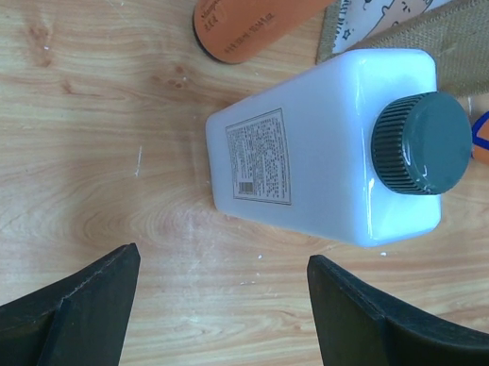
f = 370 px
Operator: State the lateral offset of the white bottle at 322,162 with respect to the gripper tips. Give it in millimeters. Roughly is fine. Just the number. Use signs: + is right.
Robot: +40
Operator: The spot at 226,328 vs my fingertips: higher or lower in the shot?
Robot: lower
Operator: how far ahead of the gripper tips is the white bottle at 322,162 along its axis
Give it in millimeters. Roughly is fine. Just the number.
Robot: 31
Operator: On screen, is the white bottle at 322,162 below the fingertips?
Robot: no
